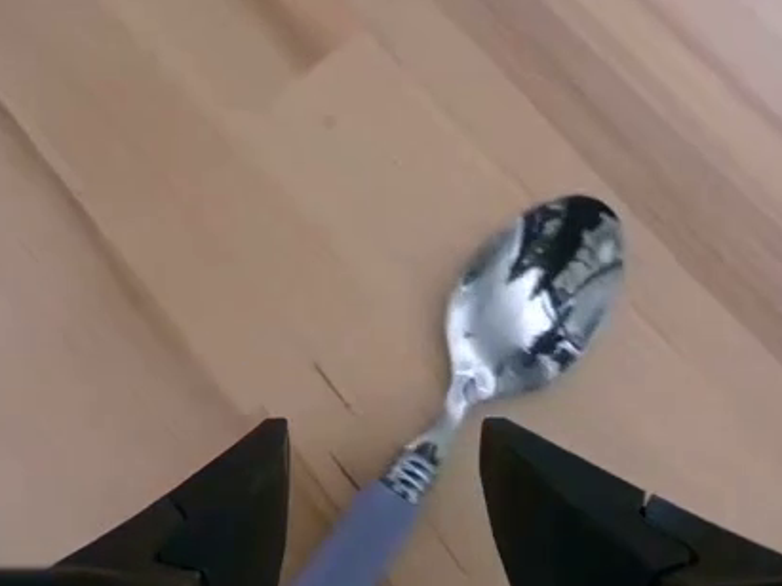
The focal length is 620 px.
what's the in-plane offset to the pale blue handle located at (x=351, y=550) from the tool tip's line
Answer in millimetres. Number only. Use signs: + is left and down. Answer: (+7, +36)
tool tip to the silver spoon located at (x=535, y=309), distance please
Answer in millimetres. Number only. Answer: 50
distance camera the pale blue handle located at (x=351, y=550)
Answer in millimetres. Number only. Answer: 135
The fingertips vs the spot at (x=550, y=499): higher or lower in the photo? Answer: higher
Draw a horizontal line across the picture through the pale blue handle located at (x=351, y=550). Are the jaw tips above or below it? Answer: above
